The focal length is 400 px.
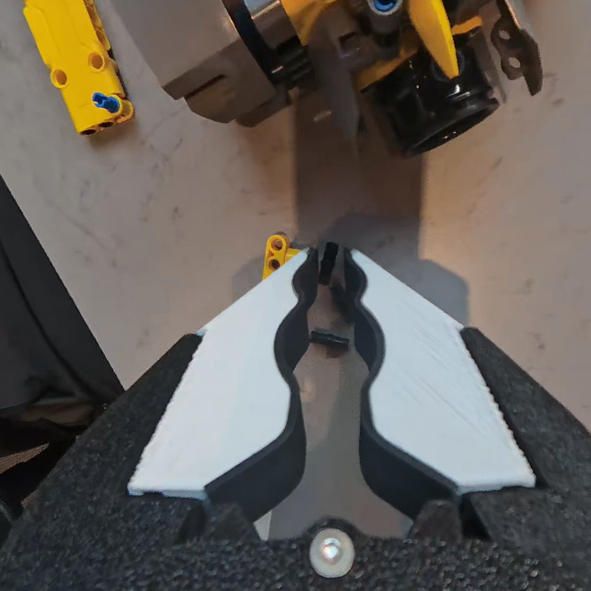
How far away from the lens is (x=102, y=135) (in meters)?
0.171

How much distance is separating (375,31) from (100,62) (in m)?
0.118

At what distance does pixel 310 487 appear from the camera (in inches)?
7.22

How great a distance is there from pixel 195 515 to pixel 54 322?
277 millimetres

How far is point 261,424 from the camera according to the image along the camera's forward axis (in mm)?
74

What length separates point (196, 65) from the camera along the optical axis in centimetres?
10.2

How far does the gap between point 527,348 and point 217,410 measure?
0.128 metres

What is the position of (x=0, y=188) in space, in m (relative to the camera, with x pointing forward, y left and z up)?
(0.290, 0.192, 0.071)

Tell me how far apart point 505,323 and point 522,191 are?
0.050 m

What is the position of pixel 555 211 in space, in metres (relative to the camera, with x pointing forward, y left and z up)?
(0.137, -0.096, 0.031)

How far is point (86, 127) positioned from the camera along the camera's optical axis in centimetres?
16.3

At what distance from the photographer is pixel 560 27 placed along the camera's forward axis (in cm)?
12.6

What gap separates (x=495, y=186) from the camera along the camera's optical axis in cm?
14.0

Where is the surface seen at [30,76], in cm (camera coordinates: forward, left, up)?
(17.3, 10.3, 8.7)

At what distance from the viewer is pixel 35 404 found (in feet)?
1.037

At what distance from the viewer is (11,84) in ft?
0.576
